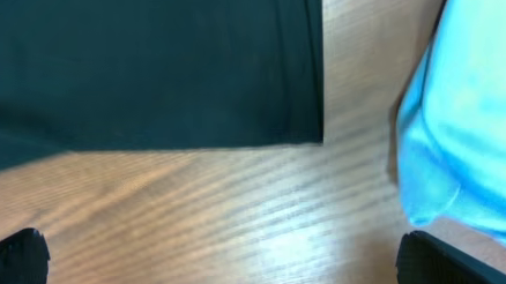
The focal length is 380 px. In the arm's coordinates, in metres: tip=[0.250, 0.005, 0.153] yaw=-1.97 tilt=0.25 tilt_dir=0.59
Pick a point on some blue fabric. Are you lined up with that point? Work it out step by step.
Blue fabric: at (496, 119)
Spot straight below the gripper: (275, 96)
Offset right in the image ~ 0.127 m
Offset up in the image ~ -0.004 m
Image right, in the arm's axes = (cos(yaw), sin(yaw)) = (cos(-1.97), sin(-1.97)) = (-0.389, -0.921)
Image up, in the arm's axes = (-sin(yaw), cos(yaw)) = (0.921, -0.389)
Move = offset right * image right + offset up * image up = 0.127 * (-0.389, -0.921) + (-0.004) * (0.921, -0.389) = (-0.053, -0.115) m
Target = tip + move = (0.250, 0.005) + (-0.053, -0.115) = (0.197, -0.110) m
Distance to move = sqrt((-0.053)**2 + (-0.115)**2) = 0.127 m
Lined up (within 0.02 m)? 0.127 >= 0.02, so no
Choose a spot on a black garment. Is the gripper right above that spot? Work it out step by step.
Black garment: at (75, 28)
Spot straight below the gripper: (275, 96)
Offset right in the image ~ -0.144 m
Offset up in the image ~ 0.041 m
Image right, in the arm's axes = (cos(yaw), sin(yaw)) = (cos(-1.97), sin(-1.97)) = (-0.389, -0.921)
Image up, in the arm's axes = (-sin(yaw), cos(yaw)) = (0.921, -0.389)
Move = offset right * image right + offset up * image up = -0.144 * (-0.389, -0.921) + 0.041 * (0.921, -0.389) = (0.094, 0.117) m
Target = tip + move = (0.250, 0.005) + (0.094, 0.117) = (0.344, 0.122) m
Distance to move = sqrt(0.094**2 + 0.117**2) = 0.150 m
Lined up (within 0.02 m)? 0.150 >= 0.02, so no
